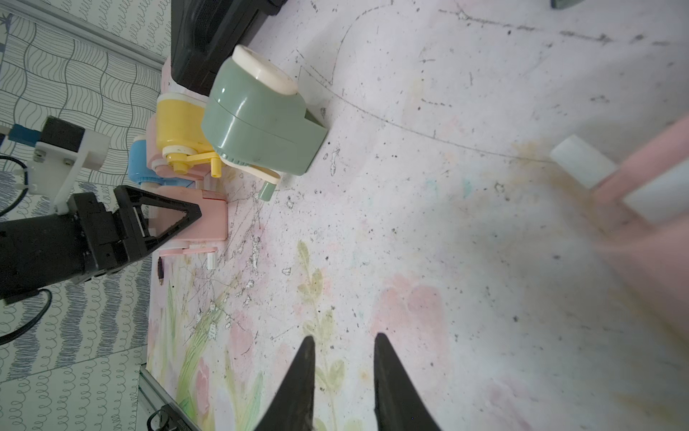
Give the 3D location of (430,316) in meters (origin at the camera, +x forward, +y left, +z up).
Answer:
(0.147, -0.054, -0.060)

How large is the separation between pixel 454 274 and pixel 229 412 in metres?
0.315

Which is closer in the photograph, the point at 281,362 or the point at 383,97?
the point at 383,97

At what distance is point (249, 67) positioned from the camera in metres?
0.159

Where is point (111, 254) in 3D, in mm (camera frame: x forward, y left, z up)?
(220, 210, -37)

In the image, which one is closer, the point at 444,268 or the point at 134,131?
the point at 444,268

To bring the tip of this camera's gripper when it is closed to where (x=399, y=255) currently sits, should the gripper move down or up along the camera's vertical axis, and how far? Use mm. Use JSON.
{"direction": "up", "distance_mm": 23}

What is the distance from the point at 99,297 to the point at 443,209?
72.6 centimetres

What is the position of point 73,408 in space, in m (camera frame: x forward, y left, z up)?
(0.477, 0.531, -0.366)

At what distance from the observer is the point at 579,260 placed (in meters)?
0.107

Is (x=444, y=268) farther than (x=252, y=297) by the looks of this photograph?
No

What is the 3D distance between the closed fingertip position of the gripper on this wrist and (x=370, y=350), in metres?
0.090

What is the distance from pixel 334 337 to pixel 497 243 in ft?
0.442

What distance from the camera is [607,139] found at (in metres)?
0.104

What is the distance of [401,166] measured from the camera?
0.167 meters

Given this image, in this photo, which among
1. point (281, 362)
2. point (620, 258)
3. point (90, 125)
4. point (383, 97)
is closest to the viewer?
point (620, 258)

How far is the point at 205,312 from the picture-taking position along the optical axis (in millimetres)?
355

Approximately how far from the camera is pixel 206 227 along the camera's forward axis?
30.7 cm

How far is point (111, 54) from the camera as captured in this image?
607 millimetres

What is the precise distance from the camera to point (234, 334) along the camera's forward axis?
29.6 centimetres

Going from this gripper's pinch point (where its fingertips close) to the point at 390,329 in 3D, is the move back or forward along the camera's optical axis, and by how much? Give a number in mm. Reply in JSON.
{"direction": "forward", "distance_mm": 68}

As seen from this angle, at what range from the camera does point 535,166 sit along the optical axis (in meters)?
0.119

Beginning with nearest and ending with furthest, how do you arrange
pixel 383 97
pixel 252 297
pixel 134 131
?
pixel 383 97
pixel 252 297
pixel 134 131

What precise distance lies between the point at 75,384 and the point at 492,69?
2.672 ft

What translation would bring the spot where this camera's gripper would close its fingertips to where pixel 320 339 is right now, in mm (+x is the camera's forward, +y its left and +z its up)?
(109, 18, -51)

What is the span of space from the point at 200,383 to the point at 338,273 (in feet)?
1.021

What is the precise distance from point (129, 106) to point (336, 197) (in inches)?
28.57
